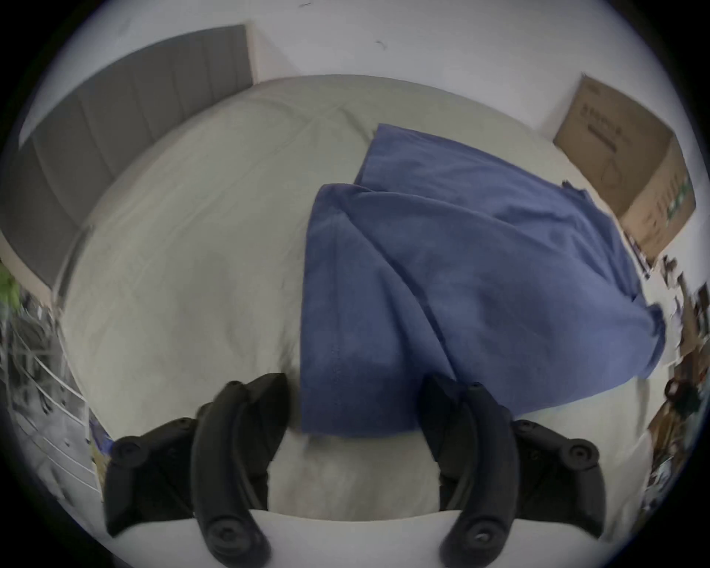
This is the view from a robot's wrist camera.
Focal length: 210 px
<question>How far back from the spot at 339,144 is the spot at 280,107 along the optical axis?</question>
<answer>Roughly 10.5 cm</answer>
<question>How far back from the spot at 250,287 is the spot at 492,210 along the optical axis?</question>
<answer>Roughly 3.1 cm</answer>
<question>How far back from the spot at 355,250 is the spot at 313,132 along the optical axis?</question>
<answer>Roughly 7.7 cm</answer>
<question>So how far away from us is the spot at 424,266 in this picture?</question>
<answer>Roughly 16.5 cm</answer>
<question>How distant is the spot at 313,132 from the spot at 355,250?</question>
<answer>Roughly 21.1 cm</answer>
